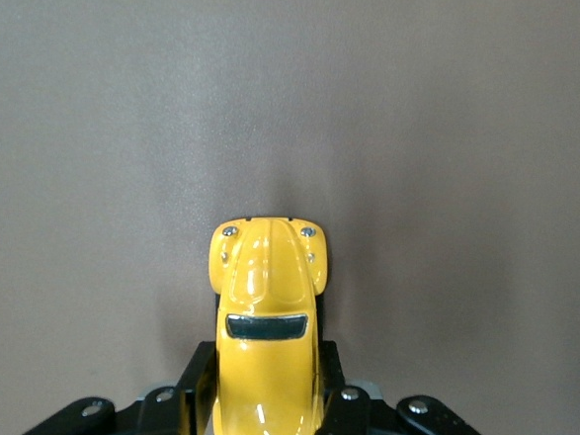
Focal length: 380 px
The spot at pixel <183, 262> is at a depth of 16.3 cm.
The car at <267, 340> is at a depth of 13.7 cm.
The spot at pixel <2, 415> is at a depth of 16.8 cm.
